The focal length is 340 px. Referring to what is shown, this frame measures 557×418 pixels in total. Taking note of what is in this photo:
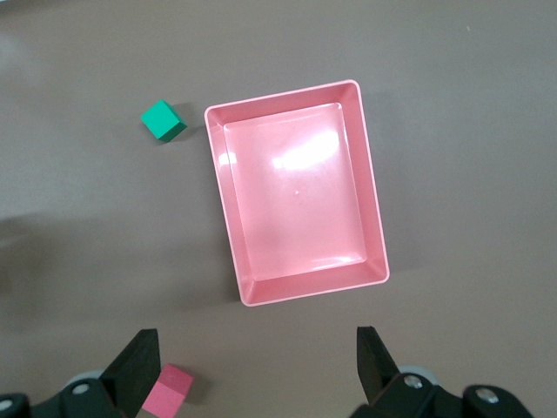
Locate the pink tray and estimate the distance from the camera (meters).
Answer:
(370, 200), 0.550 meters

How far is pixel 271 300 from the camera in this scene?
54.4cm

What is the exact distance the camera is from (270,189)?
2.035ft

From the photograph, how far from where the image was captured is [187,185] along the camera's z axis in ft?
2.037

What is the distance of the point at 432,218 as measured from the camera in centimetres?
62.1

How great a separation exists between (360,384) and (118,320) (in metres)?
0.486

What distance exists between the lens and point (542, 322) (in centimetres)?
63.8

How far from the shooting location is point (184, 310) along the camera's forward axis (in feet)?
2.109

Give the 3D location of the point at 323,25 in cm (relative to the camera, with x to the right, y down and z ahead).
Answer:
(7.6, -32.7, 59.2)

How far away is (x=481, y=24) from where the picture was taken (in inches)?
23.18

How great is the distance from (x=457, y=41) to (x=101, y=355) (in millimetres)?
887

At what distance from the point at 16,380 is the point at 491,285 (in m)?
0.938

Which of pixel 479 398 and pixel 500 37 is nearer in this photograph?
pixel 479 398

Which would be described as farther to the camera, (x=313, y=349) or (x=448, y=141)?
(x=313, y=349)

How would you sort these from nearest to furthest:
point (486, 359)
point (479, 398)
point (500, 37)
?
point (479, 398) < point (500, 37) < point (486, 359)

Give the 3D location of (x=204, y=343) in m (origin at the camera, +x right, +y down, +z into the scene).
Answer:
(-0.148, 0.257, 0.649)

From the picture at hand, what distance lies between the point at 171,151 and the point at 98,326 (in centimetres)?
36.8

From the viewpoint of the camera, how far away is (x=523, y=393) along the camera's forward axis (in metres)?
0.651
